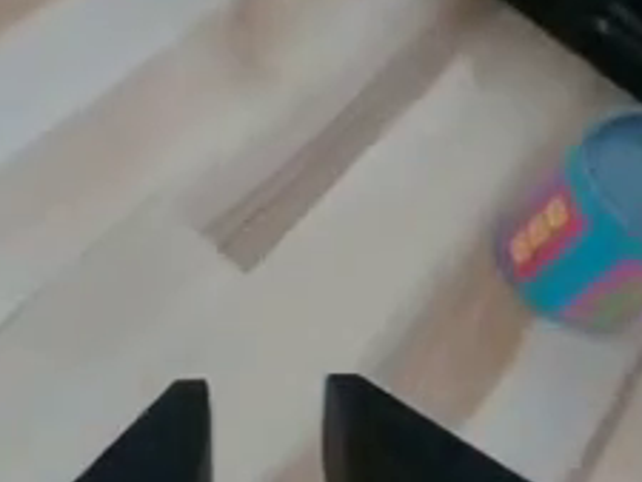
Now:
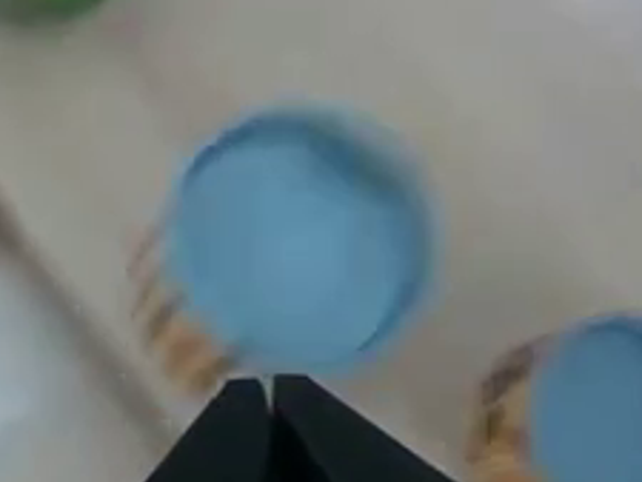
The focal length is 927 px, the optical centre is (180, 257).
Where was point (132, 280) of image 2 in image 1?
out of view
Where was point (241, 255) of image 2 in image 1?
out of view
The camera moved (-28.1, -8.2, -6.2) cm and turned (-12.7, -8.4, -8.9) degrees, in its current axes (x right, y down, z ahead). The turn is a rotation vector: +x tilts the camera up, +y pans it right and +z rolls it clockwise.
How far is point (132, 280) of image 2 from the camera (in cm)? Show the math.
Same point in image 1: out of view, so can't triangulate
Estimated depth ≈ 26.4 cm
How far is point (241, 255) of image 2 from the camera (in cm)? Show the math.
Same point in image 1: out of view, so can't triangulate
Estimated depth ≈ 21.5 cm
